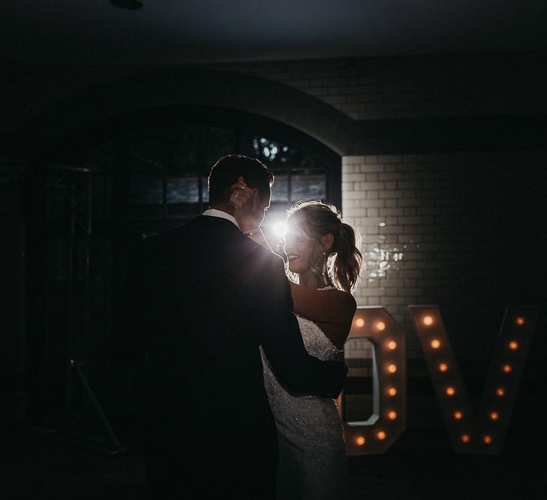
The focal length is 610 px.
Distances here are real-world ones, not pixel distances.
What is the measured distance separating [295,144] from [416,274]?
207cm

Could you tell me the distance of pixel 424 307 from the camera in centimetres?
568

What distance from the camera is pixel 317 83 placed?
6.97 metres

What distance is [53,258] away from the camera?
7469 millimetres

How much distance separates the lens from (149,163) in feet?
24.0

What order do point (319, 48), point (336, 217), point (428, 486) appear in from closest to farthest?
1. point (336, 217)
2. point (428, 486)
3. point (319, 48)

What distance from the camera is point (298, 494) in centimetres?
243

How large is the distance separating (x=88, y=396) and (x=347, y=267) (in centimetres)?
441

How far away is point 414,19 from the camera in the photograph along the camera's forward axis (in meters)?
5.83

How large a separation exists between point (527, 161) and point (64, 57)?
535 cm

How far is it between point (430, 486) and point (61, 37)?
18.4ft

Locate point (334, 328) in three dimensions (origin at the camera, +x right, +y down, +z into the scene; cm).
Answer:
(26, 33, 256)

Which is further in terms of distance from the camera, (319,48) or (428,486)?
(319,48)

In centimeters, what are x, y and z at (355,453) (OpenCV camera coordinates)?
(73, 182, 543)

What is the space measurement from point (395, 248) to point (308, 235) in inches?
163

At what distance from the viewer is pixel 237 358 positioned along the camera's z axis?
171cm

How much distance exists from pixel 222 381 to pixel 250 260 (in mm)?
350

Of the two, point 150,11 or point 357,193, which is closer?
point 150,11

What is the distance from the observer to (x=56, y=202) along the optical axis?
24.6ft

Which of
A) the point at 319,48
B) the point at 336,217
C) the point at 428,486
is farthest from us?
the point at 319,48

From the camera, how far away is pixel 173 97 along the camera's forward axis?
280 inches

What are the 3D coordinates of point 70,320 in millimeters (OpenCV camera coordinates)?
(-2096, 727, 6270)
